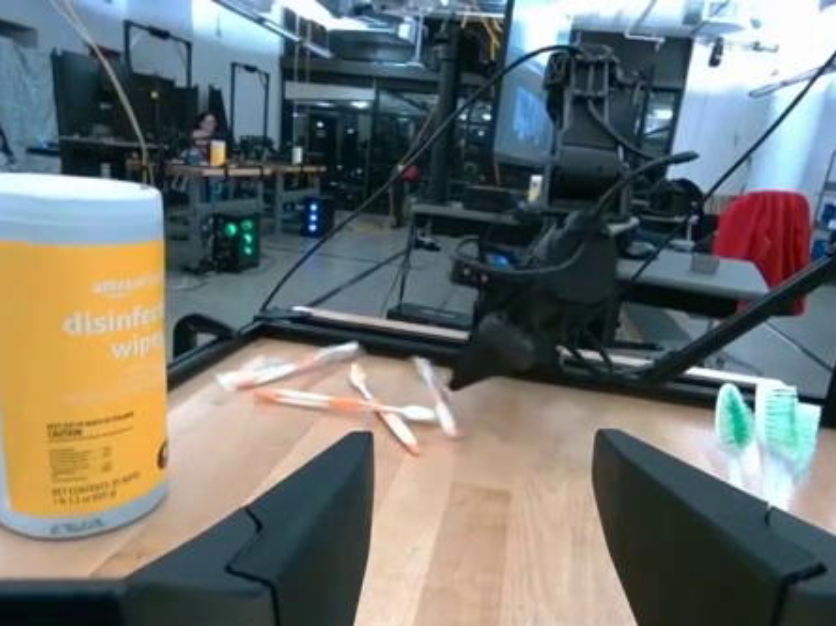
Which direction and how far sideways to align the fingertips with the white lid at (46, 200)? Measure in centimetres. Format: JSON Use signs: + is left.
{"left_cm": 21.0}
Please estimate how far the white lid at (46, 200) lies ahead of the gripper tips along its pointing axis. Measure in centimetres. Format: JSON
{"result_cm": 22.7}
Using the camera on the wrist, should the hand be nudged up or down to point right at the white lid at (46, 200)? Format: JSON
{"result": "up"}
